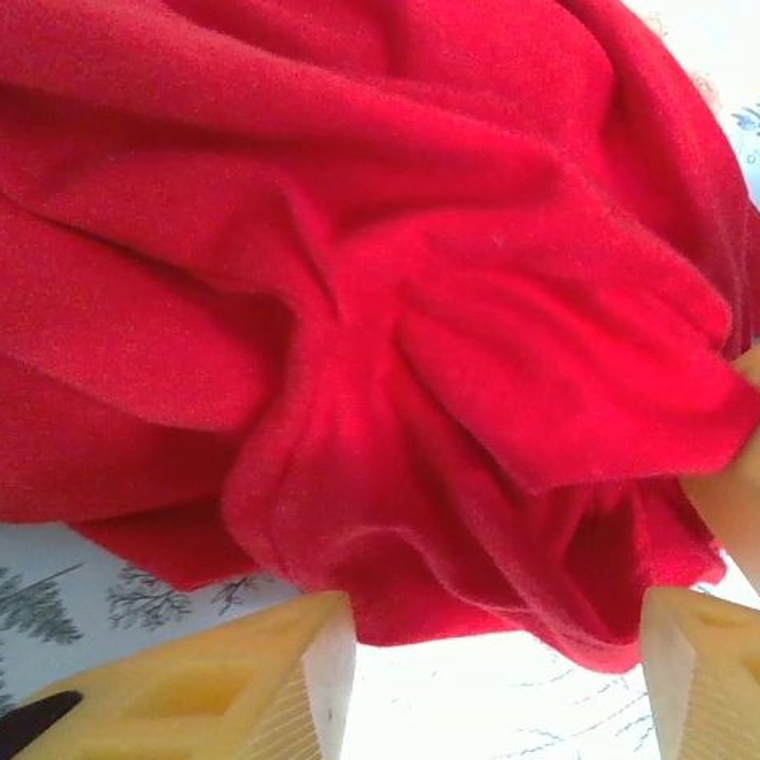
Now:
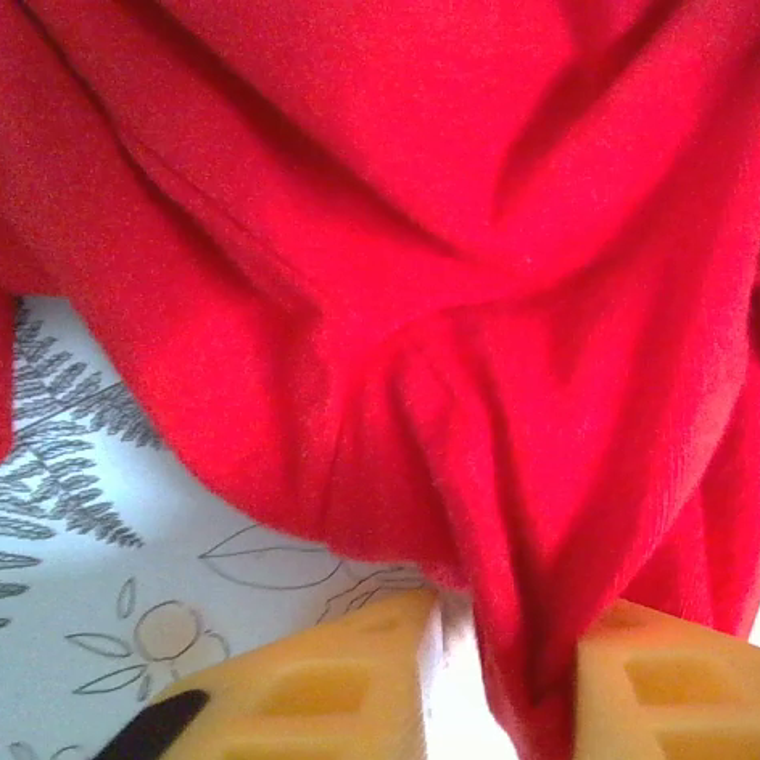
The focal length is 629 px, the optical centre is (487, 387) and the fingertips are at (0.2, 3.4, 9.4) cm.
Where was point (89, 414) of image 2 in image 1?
[3, 614]
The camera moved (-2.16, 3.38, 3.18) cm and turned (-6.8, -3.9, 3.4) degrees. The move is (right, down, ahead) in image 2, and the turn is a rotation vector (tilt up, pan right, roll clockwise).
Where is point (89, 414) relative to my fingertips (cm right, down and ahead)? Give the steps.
In image 1: (3, 614)
Lens distortion: small
Without the rotation = (3, 614) rotated by (6.8, 3.9, -3.4) degrees = (94, 549)
Shift in y = 549 − 414 = 135 px
Pixels from centre = 549 − 387 = 162 px
Depth = (focal length × move down − pixels from centre × move ahead) / shift = (629 × 3.38 − 162 × 3.18) / 135 = (2126.02 − 515.16) / 135 = 1610.86 / 135 = 11.9 cm
Right of the camera = (x − centre x) × depth / focal length = (89 − 487) × 11.9 / 629 = -7.5 cm
Down from the camera = (y − centre y) × depth / focal length = (414 − 387) × 11.9 / 629 = 0.5 cm
Offset = (right, down, depth) − fingertips = (-7.5, 0.5, 11.9) − (0.2, 3.4, 9.4) = (-7.7, -2.9, 2.5) cm
If I closed now, would that point be between the fingertips? no
